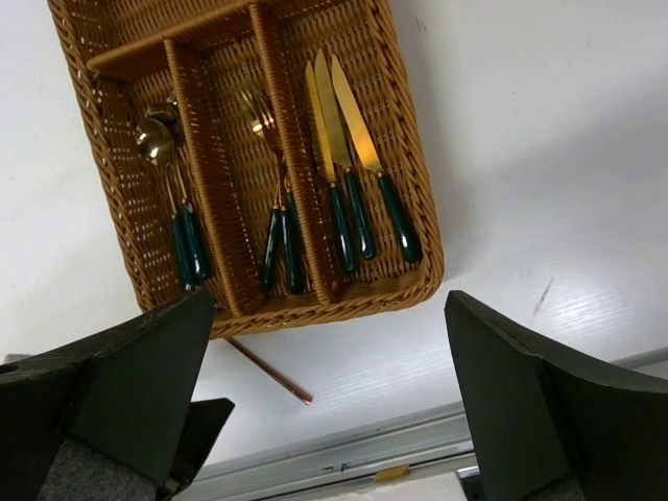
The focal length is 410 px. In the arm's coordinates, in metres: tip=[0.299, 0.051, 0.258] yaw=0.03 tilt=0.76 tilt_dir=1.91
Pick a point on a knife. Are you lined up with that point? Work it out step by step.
Knife: at (404, 232)
Going straight down, the gripper lands at: (408, 232)
Gap right in the image ≈ -0.003 m
Gap up in the image ≈ 0.000 m
Image right, in the arm's axes = (cos(yaw), sin(yaw)) = (cos(0.03), sin(0.03)) = (1.000, 0.030)
Image up, in the arm's axes = (-sin(yaw), cos(yaw)) = (-0.030, 1.000)
Move = gap right × image right + gap up × image up = -0.003 × (1.000, 0.030) + 0.000 × (-0.030, 1.000) = (-0.003, 0.000) m
Target = tip + move = (0.299, 0.051) + (-0.003, 0.000) = (0.296, 0.051) m
Length of the move = √((-0.003)² + 0.000²) = 0.003 m
Lined up (within 0.02 m)? 0.003 < 0.02, so yes
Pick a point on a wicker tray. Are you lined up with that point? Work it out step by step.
Wicker tray: at (133, 51)
Going straight down, the gripper lands at: (408, 232)
Gap right in the image ≈ -0.238 m
Gap up in the image ≈ 0.157 m
Image right, in the arm's axes = (cos(yaw), sin(yaw)) = (cos(0.03), sin(0.03)) = (1.000, 0.030)
Image up, in the arm's axes = (-sin(yaw), cos(yaw)) = (-0.030, 1.000)
Move = gap right × image right + gap up × image up = -0.238 × (1.000, 0.030) + 0.157 × (-0.030, 1.000) = (-0.243, 0.150) m
Target = tip + move = (0.299, 0.051) + (-0.243, 0.150) = (0.056, 0.201) m
Length of the move = √((-0.243)² + 0.150²) = 0.286 m
Lined up (within 0.02 m)? 0.286 ≥ 0.02, so no
